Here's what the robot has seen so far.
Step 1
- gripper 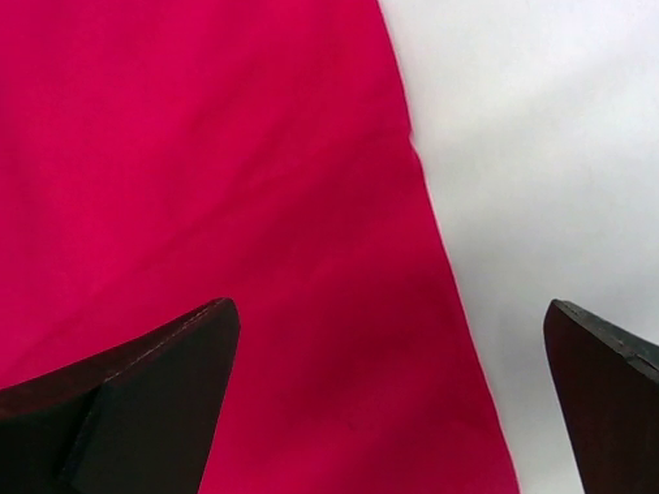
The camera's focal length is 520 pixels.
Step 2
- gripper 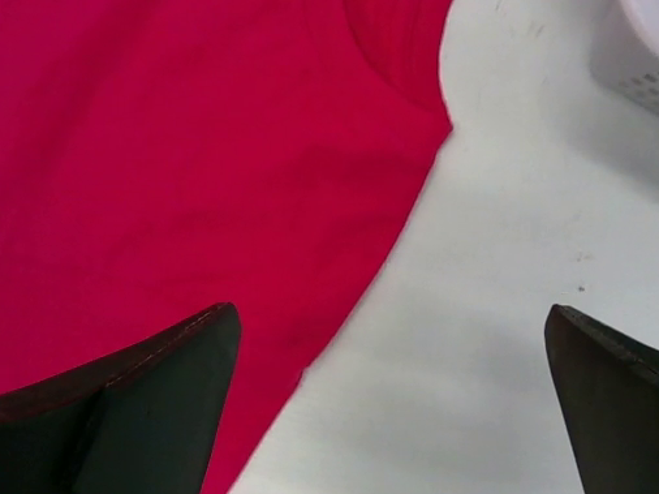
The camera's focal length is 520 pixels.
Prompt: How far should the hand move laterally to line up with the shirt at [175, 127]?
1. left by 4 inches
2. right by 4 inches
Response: 1

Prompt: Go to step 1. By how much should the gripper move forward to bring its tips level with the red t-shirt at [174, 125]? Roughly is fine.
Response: 4 inches

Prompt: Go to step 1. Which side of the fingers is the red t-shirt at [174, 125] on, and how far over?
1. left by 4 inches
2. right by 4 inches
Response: 1

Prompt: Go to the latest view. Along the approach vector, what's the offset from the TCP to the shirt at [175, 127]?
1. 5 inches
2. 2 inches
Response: 1

